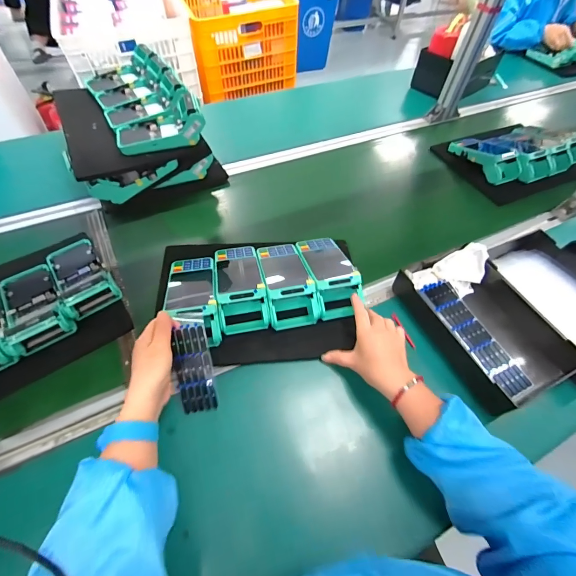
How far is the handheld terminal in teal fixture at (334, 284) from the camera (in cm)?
56.3
